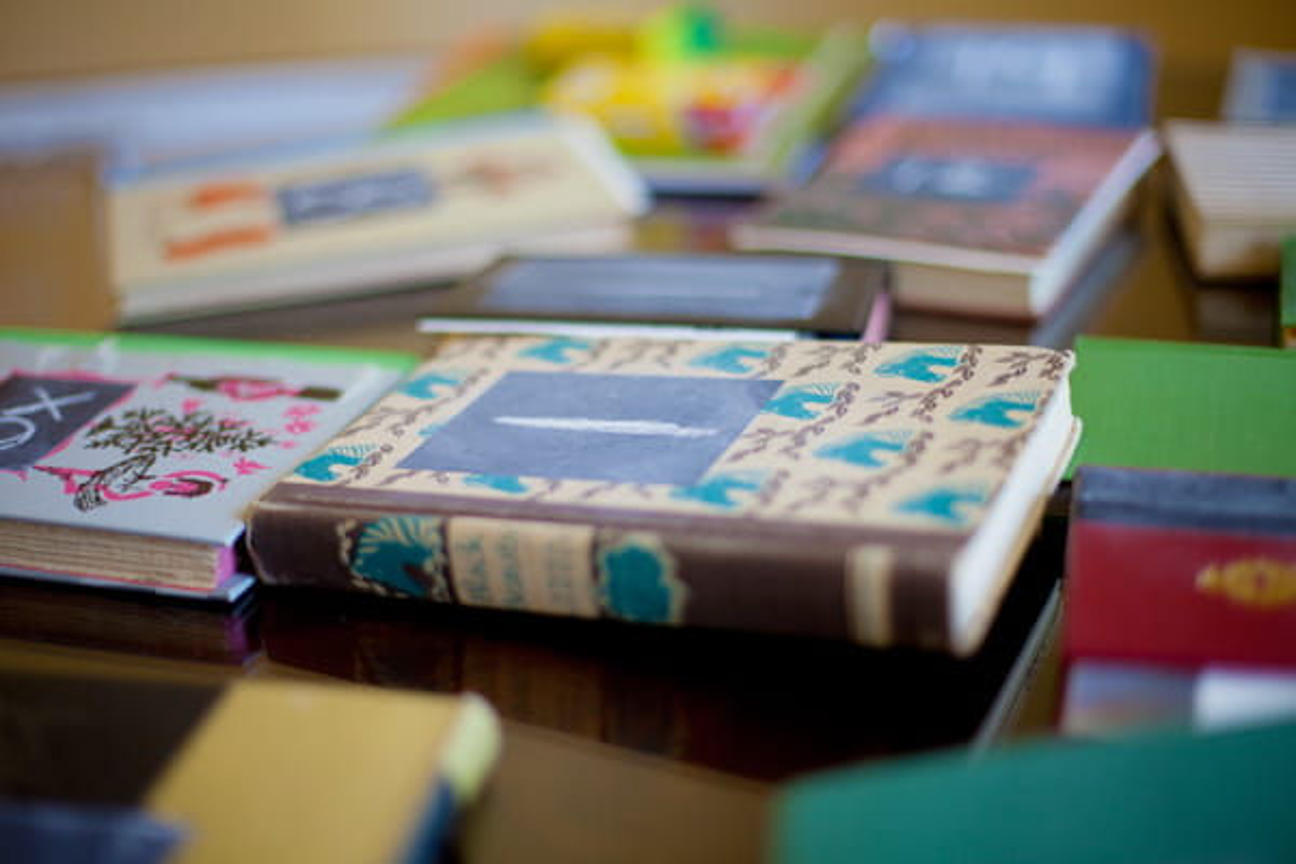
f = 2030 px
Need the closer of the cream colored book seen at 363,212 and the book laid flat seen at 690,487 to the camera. book laid flat
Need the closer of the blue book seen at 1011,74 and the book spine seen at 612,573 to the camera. book spine
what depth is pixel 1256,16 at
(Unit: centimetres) 123.9
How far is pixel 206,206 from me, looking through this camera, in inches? 33.6
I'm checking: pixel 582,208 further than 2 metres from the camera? no
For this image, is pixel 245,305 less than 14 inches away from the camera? no
